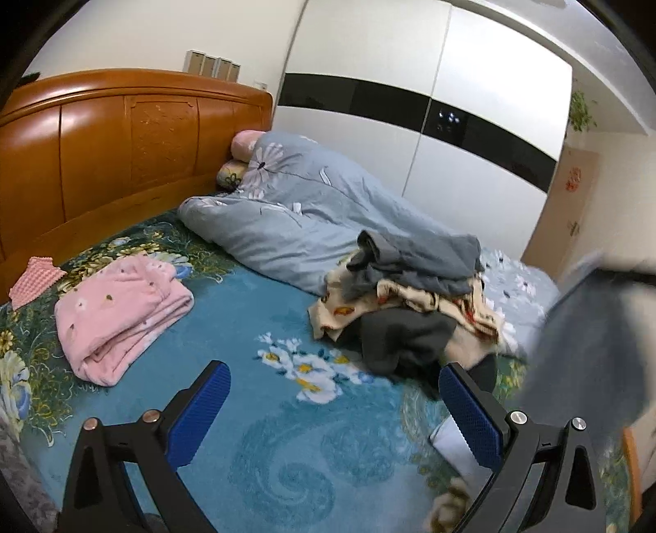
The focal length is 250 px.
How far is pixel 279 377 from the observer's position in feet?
1.357

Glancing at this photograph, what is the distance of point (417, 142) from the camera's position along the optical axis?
138.6cm

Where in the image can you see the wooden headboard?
(123, 139)

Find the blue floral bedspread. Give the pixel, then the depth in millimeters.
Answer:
(254, 328), 495 millimeters

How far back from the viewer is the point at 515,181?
1.282 m

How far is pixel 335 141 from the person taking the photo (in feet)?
5.024

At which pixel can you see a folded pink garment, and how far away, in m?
[119,307], 0.335 m

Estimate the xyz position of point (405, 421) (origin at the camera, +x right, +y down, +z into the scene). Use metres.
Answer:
(0.126, 0.237, 0.378)

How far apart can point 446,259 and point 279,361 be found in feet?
1.255

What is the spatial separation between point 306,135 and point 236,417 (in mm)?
1758

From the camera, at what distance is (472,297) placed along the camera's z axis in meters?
0.480

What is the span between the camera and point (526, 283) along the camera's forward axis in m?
0.957

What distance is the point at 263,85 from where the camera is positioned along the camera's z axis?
1.276 meters

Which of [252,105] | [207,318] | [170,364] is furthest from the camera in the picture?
[252,105]

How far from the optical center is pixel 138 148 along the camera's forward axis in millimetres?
605

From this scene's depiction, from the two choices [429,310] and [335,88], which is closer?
[429,310]

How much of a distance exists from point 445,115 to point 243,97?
123.2 centimetres

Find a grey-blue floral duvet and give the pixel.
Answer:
(303,217)

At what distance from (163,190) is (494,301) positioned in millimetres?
1292

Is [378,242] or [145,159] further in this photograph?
[145,159]

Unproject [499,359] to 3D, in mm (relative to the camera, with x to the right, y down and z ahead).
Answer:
(448, 203, 548)

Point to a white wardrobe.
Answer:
(451, 123)
